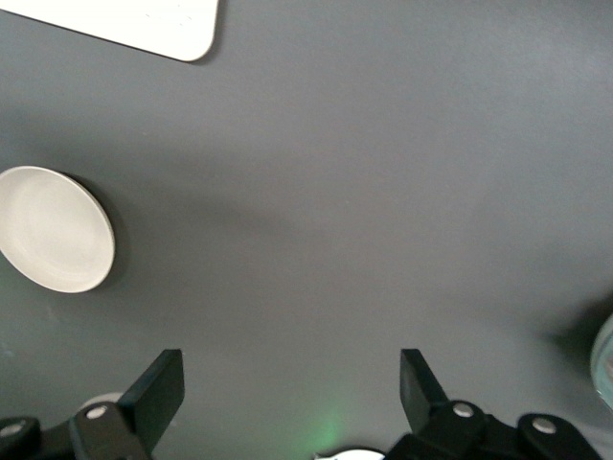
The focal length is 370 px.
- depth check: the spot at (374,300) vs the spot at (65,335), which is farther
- the spot at (65,335)
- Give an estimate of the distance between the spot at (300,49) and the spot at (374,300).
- 341 mm
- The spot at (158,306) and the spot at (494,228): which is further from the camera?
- the spot at (158,306)
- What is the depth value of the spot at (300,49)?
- 422 mm
